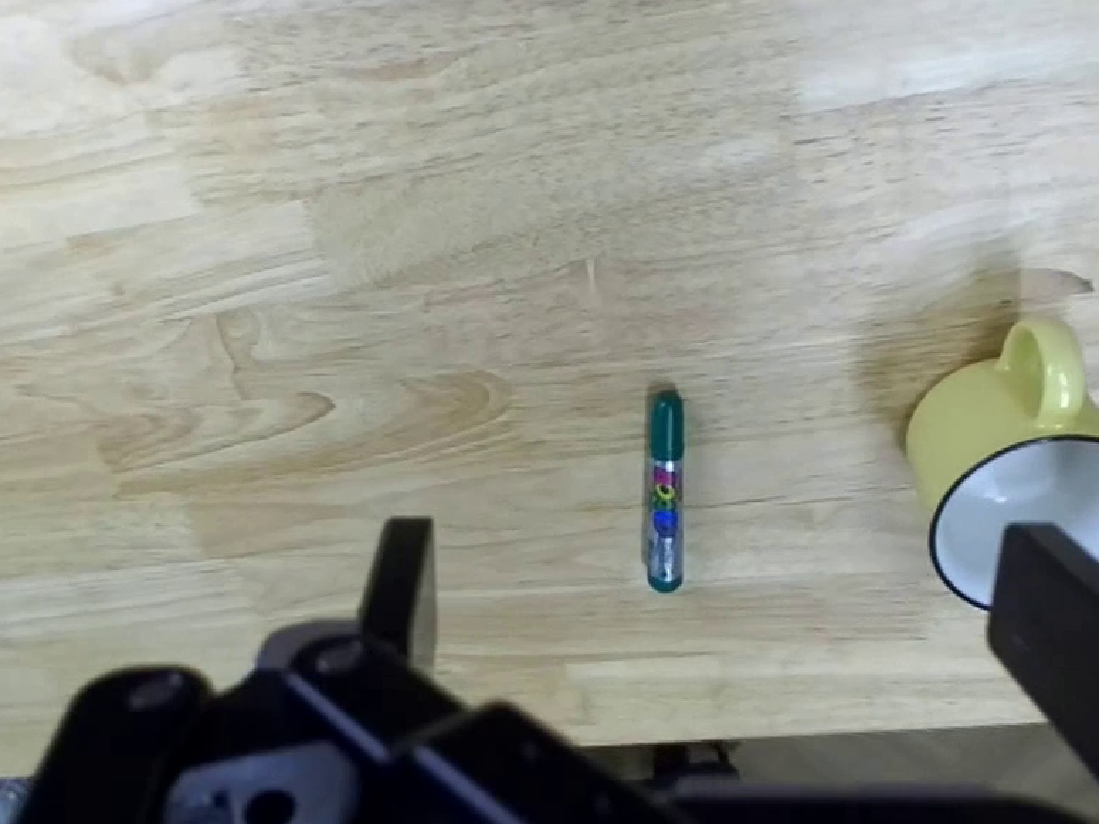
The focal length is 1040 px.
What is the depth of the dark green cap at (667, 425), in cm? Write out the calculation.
Real size ~ 3.6 cm
Edges: (667, 390), (667, 460)
Apparent size = 460 - 390 = 70 px
Distance from the camera = focal length * real size / apparent size = 1040 * 3.6 / 70 = 53.5 cm
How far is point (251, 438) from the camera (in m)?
0.570
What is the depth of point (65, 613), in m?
0.657
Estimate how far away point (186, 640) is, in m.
0.657
